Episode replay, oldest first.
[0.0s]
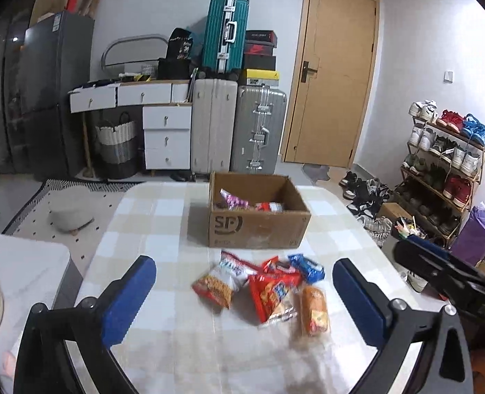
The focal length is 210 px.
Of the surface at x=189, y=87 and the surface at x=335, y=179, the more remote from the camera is the surface at x=335, y=179.
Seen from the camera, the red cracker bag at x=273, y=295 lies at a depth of 0.34 m.
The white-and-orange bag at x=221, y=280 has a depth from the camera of 0.37 m.
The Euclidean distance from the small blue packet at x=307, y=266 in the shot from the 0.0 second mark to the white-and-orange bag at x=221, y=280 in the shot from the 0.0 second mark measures 0.19 m.
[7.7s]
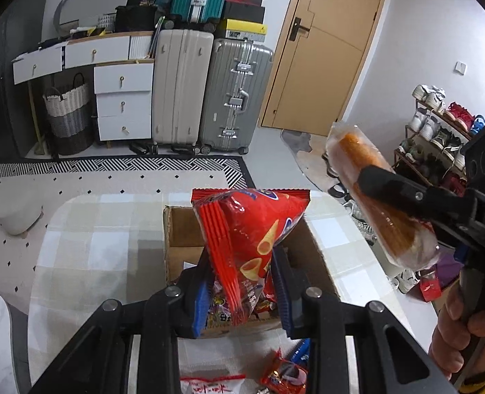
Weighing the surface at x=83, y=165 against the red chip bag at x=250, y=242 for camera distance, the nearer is the red chip bag at x=250, y=242.
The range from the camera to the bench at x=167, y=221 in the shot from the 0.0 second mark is 0.56 m.
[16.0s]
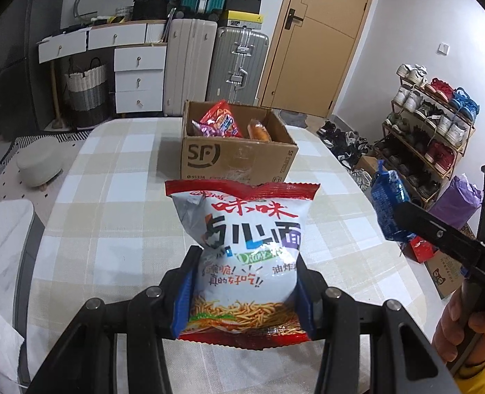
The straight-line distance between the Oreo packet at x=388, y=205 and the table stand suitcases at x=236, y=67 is 1.55 m.
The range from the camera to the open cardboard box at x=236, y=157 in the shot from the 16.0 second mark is 0.38 m.
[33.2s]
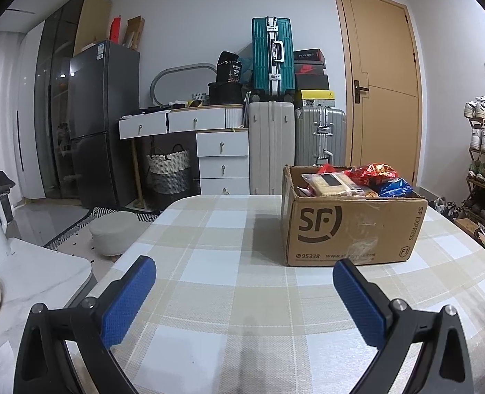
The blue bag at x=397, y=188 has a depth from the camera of 0.25 m.
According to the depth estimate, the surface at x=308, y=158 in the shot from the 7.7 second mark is 1.87 m from the camera.
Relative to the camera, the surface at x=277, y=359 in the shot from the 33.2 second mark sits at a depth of 0.15 m.
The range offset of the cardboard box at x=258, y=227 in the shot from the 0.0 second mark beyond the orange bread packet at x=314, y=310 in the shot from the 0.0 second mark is 0.14 m.
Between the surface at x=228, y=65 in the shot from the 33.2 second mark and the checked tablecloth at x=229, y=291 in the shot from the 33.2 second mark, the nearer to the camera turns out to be the checked tablecloth at x=229, y=291 in the shot from the 33.2 second mark.
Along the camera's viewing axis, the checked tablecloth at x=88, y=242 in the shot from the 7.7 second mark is 0.34 m out.
